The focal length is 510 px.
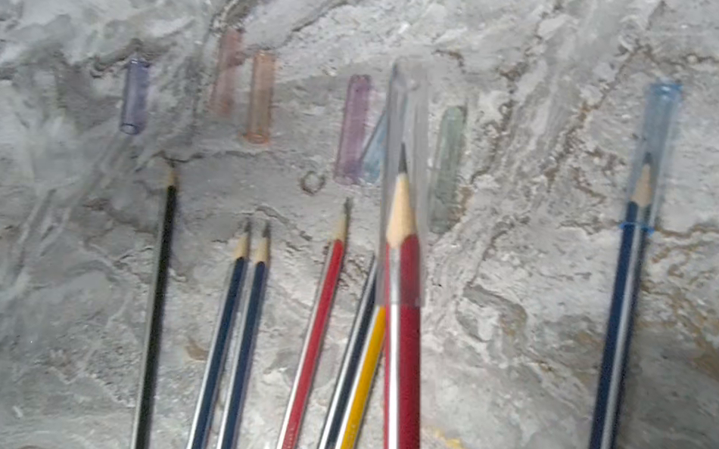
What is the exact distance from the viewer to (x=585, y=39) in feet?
0.618

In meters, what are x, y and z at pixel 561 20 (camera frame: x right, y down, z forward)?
(0.080, -0.074, 0.197)

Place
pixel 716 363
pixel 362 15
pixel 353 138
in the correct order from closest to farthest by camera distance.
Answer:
pixel 716 363, pixel 353 138, pixel 362 15

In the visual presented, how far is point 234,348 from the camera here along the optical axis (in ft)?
0.775

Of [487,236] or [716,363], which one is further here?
[487,236]

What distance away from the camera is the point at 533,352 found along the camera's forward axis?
0.162 meters

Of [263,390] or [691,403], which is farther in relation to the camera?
[263,390]

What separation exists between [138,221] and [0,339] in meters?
0.133

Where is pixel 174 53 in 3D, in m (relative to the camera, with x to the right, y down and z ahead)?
(-0.113, -0.098, 0.341)

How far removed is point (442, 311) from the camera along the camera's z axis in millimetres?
185

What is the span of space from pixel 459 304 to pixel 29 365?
277mm

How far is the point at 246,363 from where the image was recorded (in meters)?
0.227

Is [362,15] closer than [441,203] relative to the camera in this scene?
No

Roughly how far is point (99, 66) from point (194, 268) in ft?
0.648

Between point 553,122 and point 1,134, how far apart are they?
43.8cm

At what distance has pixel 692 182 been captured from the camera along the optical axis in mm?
152

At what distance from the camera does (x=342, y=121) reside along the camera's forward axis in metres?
0.243

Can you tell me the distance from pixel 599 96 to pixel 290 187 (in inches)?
5.54

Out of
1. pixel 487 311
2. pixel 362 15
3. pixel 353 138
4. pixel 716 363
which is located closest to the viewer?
pixel 716 363

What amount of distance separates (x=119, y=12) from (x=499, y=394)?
37.2 cm

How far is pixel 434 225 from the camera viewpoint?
0.199 metres

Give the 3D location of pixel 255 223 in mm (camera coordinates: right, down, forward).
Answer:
(-49, 0, 254)

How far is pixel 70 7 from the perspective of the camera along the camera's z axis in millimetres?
445
